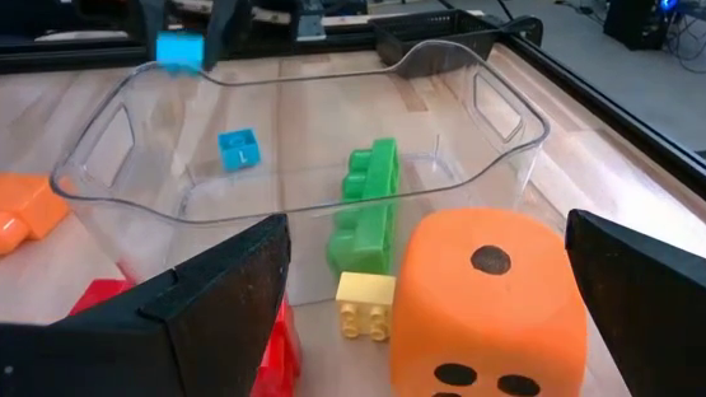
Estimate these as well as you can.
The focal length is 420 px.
How far is the brick in front of your fingers, counting only the direction they point?
A) 0.23 m B) 0.48 m
-> A
How far is the orange dotted die in front of your fingers, counting only the direction they point?
A) 0.05 m B) 0.03 m C) 0.08 m
-> A
How far to the side of the end effector does the brick lie?
A) right: 0.18 m B) left: 0.18 m
-> B
Tell me whether the orange dotted die is left or right of the end effector.
A) right B) left
-> A
